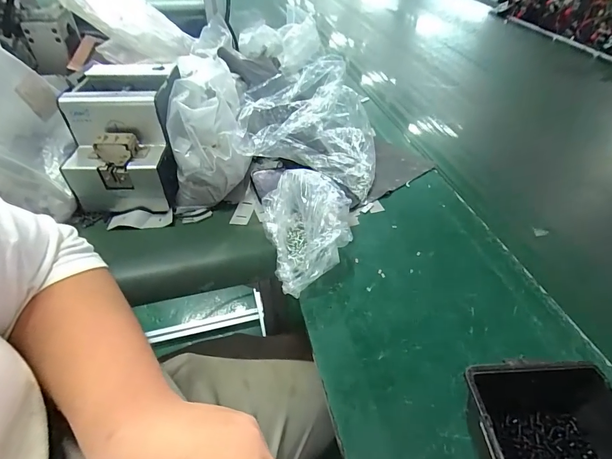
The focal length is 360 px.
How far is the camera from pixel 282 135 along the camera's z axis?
0.524m

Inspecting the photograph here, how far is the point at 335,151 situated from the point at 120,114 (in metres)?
0.321

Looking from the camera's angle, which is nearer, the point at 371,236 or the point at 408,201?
the point at 371,236

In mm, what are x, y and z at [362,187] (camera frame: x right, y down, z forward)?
(87, -65, 561)

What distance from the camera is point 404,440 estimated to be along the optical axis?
317mm

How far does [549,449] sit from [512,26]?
144.8 cm

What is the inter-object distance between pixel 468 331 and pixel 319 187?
0.798ft

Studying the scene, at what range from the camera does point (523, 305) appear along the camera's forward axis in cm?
41.8

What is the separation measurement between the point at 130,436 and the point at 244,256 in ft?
0.911

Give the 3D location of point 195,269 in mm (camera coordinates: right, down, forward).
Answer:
(-141, 51, 464)

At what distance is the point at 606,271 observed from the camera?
1083 mm

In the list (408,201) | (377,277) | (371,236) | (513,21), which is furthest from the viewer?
(513,21)

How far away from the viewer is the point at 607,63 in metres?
1.052

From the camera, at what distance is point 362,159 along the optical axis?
0.605 m

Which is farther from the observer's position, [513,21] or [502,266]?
[513,21]

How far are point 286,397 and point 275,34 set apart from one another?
71.2 cm

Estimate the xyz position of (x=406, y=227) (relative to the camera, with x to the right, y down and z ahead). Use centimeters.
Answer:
(14.2, -0.3, 51.2)

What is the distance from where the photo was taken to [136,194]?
49.5cm

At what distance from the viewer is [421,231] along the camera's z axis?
502 mm

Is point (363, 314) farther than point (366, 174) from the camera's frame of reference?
No

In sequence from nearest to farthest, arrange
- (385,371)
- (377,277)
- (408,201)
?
(385,371)
(377,277)
(408,201)

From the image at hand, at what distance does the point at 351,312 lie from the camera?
0.408 meters

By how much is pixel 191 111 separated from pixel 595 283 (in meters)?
1.259
